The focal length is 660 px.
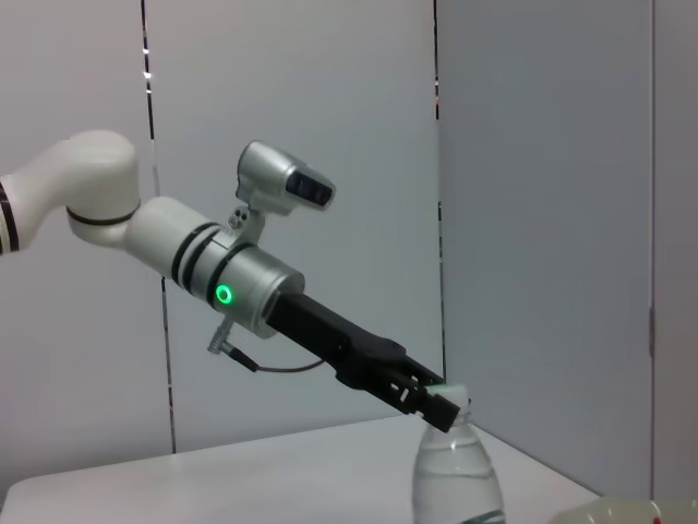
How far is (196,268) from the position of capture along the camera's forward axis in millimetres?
529

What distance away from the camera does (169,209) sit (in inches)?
21.68

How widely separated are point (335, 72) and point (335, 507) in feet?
1.84

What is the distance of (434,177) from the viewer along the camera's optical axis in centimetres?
97.2

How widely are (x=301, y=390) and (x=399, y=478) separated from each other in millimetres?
220

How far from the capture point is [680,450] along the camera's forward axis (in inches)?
23.96

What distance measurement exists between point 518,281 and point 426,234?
0.20m

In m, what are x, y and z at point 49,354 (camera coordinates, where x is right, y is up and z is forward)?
(-0.381, -0.112, 0.828)

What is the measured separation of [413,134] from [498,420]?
0.42 m

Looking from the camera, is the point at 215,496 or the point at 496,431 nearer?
the point at 215,496

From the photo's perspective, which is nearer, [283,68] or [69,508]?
[69,508]

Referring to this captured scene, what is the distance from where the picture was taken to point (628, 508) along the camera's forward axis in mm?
568

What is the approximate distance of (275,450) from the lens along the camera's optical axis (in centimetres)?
87.3

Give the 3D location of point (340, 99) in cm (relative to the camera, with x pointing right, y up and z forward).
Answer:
(-2.2, 22.7, 91.6)

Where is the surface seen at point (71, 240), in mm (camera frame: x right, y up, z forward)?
(-353, 28, 826)

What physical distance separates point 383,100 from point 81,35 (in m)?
0.40

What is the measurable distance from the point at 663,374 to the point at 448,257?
0.40 m

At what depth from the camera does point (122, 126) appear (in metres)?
0.83

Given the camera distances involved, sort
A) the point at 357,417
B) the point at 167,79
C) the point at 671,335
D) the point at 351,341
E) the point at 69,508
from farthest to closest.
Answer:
the point at 357,417
the point at 167,79
the point at 69,508
the point at 671,335
the point at 351,341

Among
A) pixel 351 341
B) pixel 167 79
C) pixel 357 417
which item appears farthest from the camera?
pixel 357 417

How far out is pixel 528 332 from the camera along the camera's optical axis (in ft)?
2.64

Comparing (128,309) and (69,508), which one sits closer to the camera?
(69,508)

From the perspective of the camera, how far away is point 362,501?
71.7 cm
